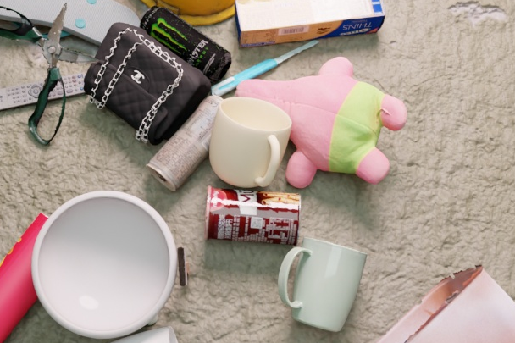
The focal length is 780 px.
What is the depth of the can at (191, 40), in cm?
110.0
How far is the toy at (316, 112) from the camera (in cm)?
104.7
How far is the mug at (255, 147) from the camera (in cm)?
100.2
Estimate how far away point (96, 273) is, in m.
0.928
